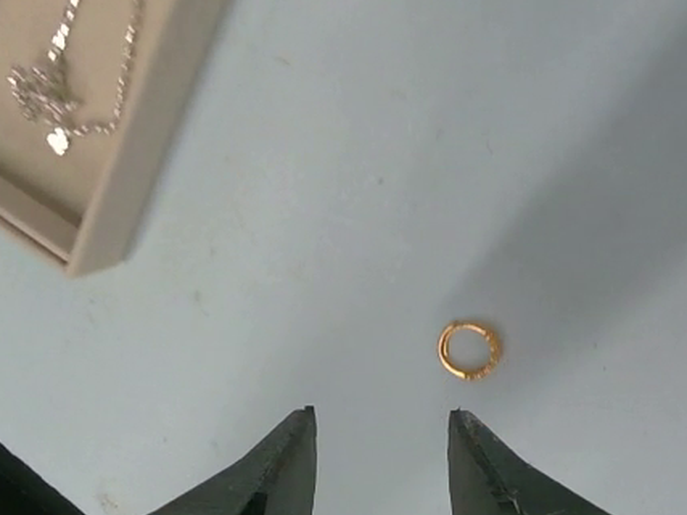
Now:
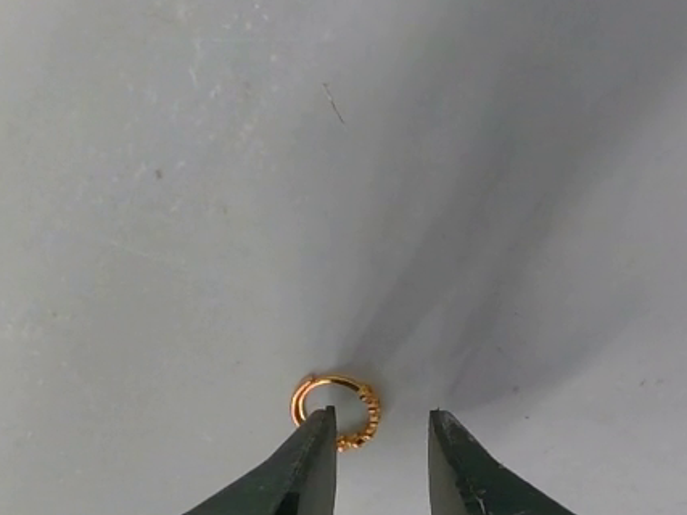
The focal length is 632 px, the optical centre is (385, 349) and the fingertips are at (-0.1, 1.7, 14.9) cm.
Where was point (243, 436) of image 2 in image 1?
[402, 367]
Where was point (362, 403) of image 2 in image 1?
[487, 345]
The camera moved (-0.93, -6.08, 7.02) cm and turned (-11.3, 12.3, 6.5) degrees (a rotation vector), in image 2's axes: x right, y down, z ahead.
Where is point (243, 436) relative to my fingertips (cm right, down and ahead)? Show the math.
In image 1: (402, 367)
Lens distortion: small
With the camera's turn undone = (402, 367) rotated by (11.3, -12.3, -6.5) degrees = (259, 246)
Parallax in y = 246 - 436 = -190 px
Pixels from centre = 246 - 349 = -103 px
Depth = (focal length * move down - pixels from centre * move ahead) / parallax = (632 * (-6.08) - (-103) * 7.02) / (-190) = (-3842.56 - (-723.06)) / (-190) = -3119.5 / (-190) = 16.4 cm
Right of the camera = (x - centre x) * depth / focal length = (243 - 385) * 16.4 / 632 = -3.7 cm
Down from the camera = (y - centre y) * depth / focal length = (436 - 349) * 16.4 / 632 = 2.3 cm
From the fingertips = (right, down, depth) - fingertips = (-3.7, 2.3, 16.4) - (-0.1, 1.7, 14.9) = (-3.6, 0.6, 1.5) cm
Would closing now pinch that exact spot? maybe
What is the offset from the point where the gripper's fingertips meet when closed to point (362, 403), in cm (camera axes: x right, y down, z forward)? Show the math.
In image 1: (487, 345)
Lens distortion: small
With the camera's turn undone = (487, 345) rotated by (11.3, -12.3, -6.5) degrees = (343, 215)
Parallax in y = 215 - 403 = -188 px
Pixels from centre = 215 - 349 = -134 px
Depth = (focal length * move down - pixels from centre * move ahead) / parallax = (632 * (-6.08) - (-134) * 7.02) / (-188) = (-3842.56 - (-940.68)) / (-188) = -2901.88 / (-188) = 15.4 cm
Right of the camera = (x - centre x) * depth / focal length = (362 - 385) * 15.4 / 632 = -0.6 cm
Down from the camera = (y - centre y) * depth / focal length = (403 - 349) * 15.4 / 632 = 1.3 cm
From the fingertips = (right, down, depth) - fingertips = (-0.6, 1.3, 15.4) - (-0.1, 1.7, 14.9) = (-0.5, -0.4, 0.5) cm
Would closing now pinch that exact spot? maybe
